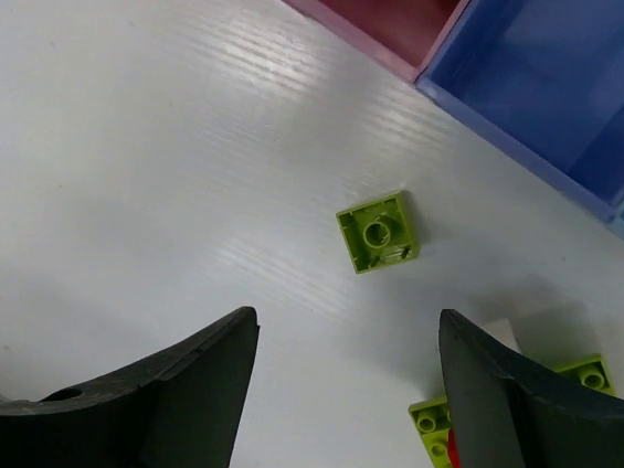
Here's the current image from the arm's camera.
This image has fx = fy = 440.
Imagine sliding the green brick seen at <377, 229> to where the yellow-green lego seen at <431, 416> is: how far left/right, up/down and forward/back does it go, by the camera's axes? 0.027 m right; 0.093 m down; 0.004 m forward
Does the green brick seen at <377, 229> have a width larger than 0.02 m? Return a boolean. true
